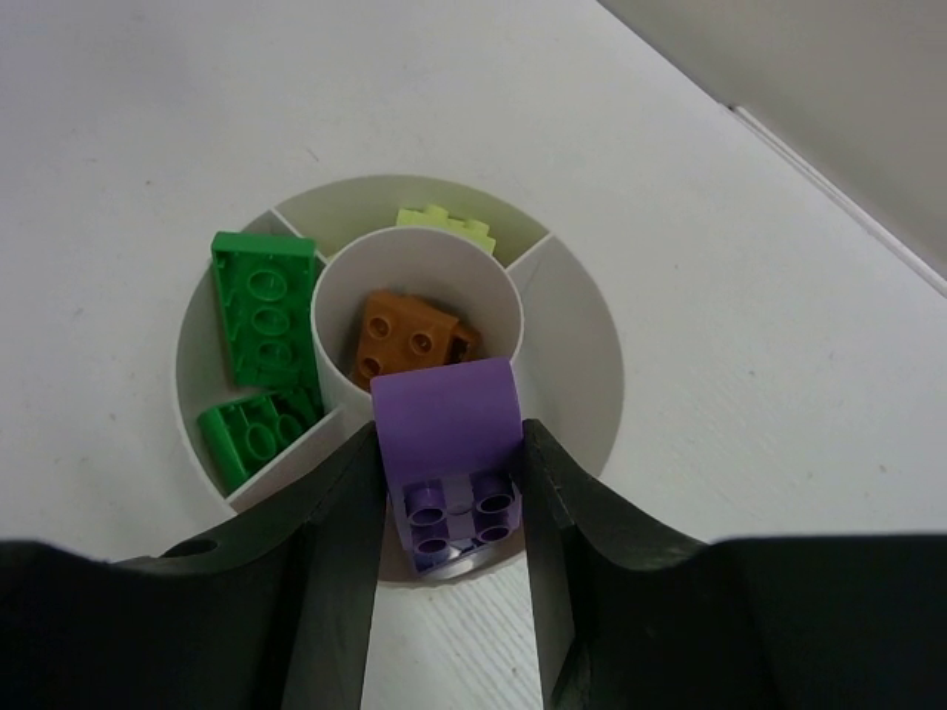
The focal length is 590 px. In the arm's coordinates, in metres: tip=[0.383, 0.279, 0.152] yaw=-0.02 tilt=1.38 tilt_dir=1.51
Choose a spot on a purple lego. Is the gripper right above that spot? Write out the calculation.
Purple lego: at (449, 422)
Spot straight below the gripper: (456, 434)
Gap right in the picture: about -0.005 m
Gap up in the picture: about -0.006 m (as if seen from straight overhead; perspective puts the point's pixel above the landing spot)
Picture right, in the arm's axes = (cos(yaw), sin(yaw)) = (cos(-0.02), sin(-0.02)) = (1.000, -0.020)
Picture up, in the arm's axes = (-sin(yaw), cos(yaw)) = (0.020, 1.000)
Move = gap right * picture right + gap up * picture up = -0.005 * (1.000, -0.020) + (-0.006) * (0.020, 1.000) = (-0.005, -0.006) m
New position = tip + move = (0.383, 0.279) + (-0.005, -0.006) = (0.378, 0.273) m
Length of the move = sqrt((-0.005)^2 + (-0.006)^2) = 0.008 m
Lined up (within 0.02 m)? 0.008 < 0.02, so yes
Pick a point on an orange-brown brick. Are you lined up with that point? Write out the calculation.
Orange-brown brick: at (406, 336)
Spot straight below the gripper: (456, 434)
Gap right in the picture: about -0.011 m
Gap up in the picture: about 0.049 m
Picture right, in the arm's axes = (cos(yaw), sin(yaw)) = (cos(-0.02), sin(-0.02)) = (1.000, -0.020)
Picture up, in the arm's axes = (-sin(yaw), cos(yaw)) = (0.020, 1.000)
Move = gap right * picture right + gap up * picture up = -0.011 * (1.000, -0.020) + 0.049 * (0.020, 1.000) = (-0.010, 0.049) m
New position = tip + move = (0.383, 0.279) + (-0.010, 0.049) = (0.373, 0.328) m
Length of the move = sqrt((-0.010)^2 + 0.049^2) = 0.050 m
Lined up (within 0.02 m)? 0.050 >= 0.02, so no
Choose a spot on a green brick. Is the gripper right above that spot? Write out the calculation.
Green brick: at (252, 429)
Spot straight below the gripper: (456, 434)
Gap right in the picture: about -0.059 m
Gap up in the picture: about 0.019 m
Picture right, in the arm's axes = (cos(yaw), sin(yaw)) = (cos(-0.02), sin(-0.02)) = (1.000, -0.020)
Picture up, in the arm's axes = (-sin(yaw), cos(yaw)) = (0.020, 1.000)
Move = gap right * picture right + gap up * picture up = -0.059 * (1.000, -0.020) + 0.019 * (0.020, 1.000) = (-0.059, 0.020) m
New position = tip + move = (0.383, 0.279) + (-0.059, 0.020) = (0.324, 0.299) m
Length of the move = sqrt((-0.059)^2 + 0.020^2) = 0.062 m
Lined up (within 0.02 m)? 0.062 >= 0.02, so no
